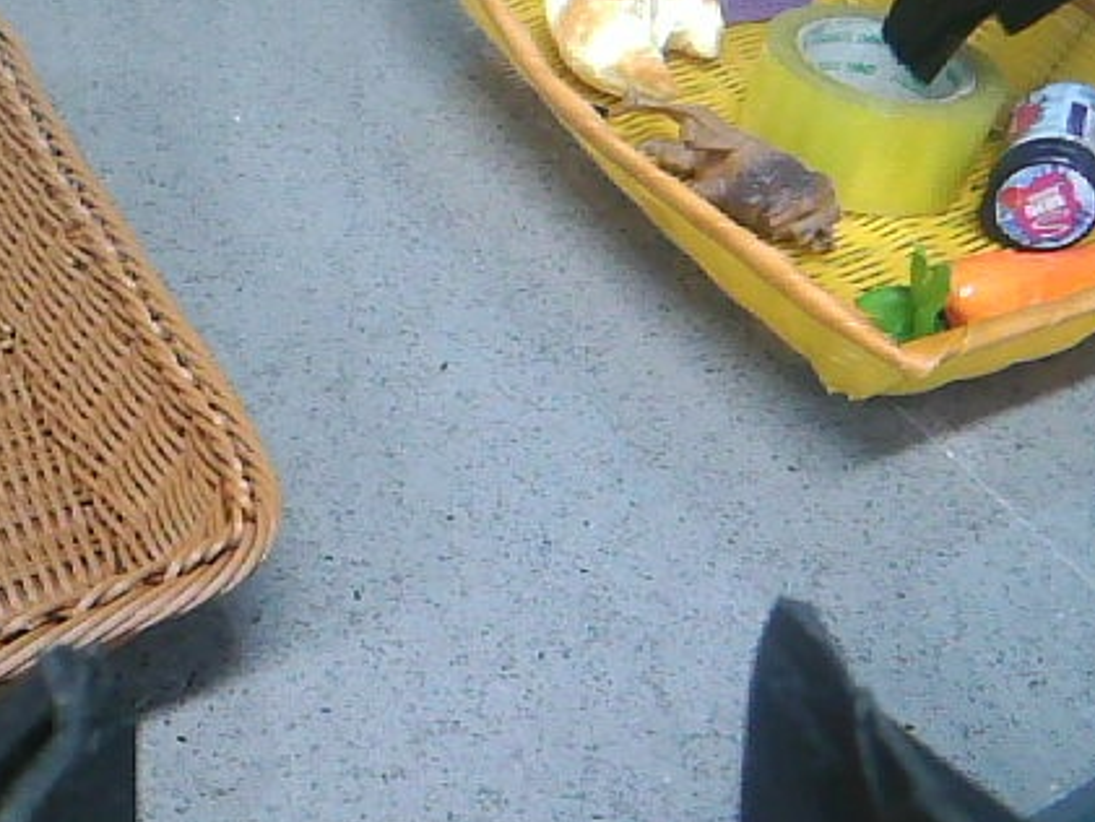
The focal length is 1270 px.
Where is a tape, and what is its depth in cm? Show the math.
Pixel: (893, 136)
Endpoints: (757, 69), (975, 155)
Apparent span = sqrt((975 - 757)**2 + (155 - 69)**2) = 234 px
Actual span ~ 10.3 cm
Distance = focal length * actual span / apparent span = 1270 * 10.3 / 234 = 55.9 cm
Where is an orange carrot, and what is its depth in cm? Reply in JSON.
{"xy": [997, 284], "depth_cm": 48.7}
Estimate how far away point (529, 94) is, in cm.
63.6
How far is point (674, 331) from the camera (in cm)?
51.8
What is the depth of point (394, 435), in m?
0.460
